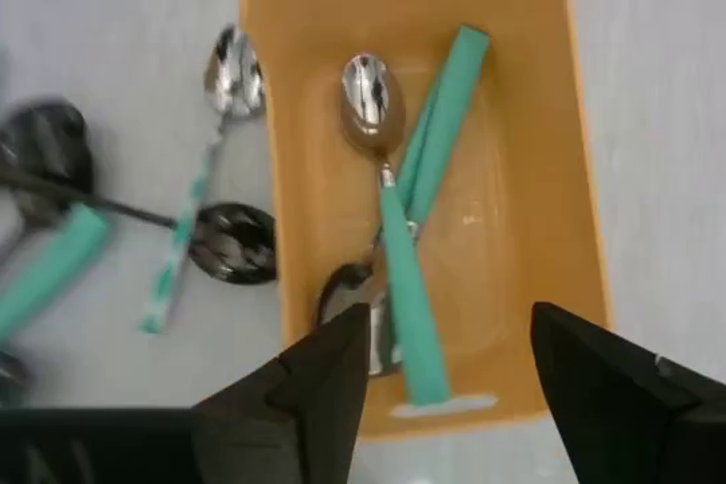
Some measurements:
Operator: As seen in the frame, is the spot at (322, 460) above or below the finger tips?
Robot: In the frame, the spot at (322, 460) is below the finger tips.
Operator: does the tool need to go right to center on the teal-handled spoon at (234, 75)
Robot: No
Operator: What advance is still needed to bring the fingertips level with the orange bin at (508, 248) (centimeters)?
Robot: Roughly 14.2 cm ahead of the tips.
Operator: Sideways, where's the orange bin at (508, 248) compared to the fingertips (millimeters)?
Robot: For the orange bin at (508, 248): 49 mm right.
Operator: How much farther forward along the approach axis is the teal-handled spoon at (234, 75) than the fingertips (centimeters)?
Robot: I'd say 15.9 cm.
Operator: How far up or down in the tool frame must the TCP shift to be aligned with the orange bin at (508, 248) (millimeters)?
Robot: It's 36 mm down.
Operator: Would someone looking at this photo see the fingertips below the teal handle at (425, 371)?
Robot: No.
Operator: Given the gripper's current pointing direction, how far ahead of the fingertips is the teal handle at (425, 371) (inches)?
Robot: The teal handle at (425, 371): 2.6 in.
